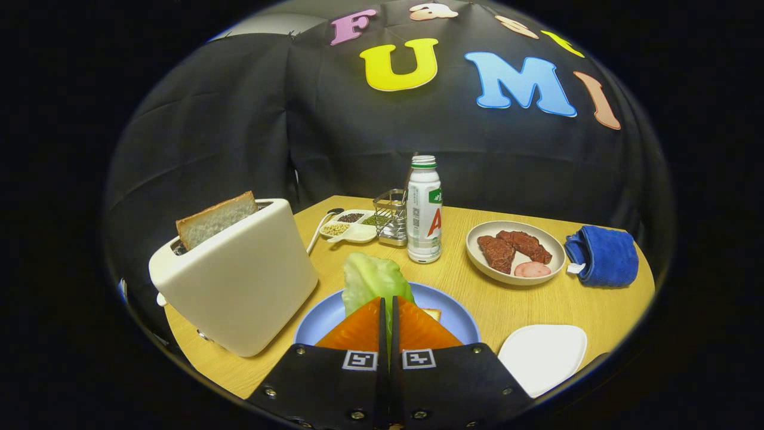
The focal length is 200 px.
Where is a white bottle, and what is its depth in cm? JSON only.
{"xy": [425, 210], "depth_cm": 30.2}
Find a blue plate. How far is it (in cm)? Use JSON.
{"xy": [457, 317], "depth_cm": 20.5}
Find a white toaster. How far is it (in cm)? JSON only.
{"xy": [239, 280], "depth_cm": 15.1}
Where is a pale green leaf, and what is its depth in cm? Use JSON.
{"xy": [374, 278], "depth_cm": 15.6}
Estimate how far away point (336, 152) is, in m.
0.747
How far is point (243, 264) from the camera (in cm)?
15.9
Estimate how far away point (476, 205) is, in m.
0.619
